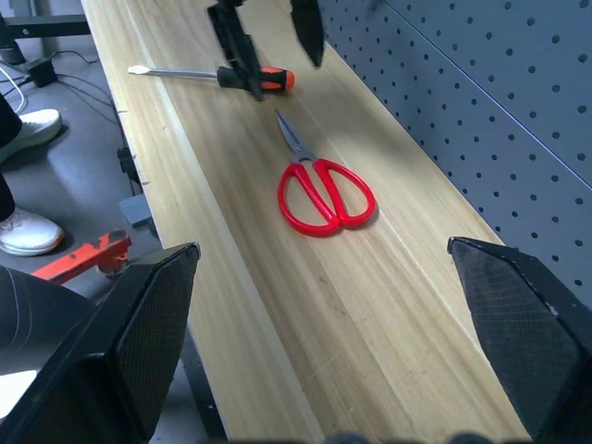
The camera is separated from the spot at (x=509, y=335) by 0.077 m.
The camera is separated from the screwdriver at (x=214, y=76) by 0.416 m.
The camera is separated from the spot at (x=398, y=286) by 0.299 m.
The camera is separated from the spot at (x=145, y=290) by 0.072 m.
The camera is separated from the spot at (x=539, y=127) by 0.281 m.
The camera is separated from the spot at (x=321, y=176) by 0.347 m.
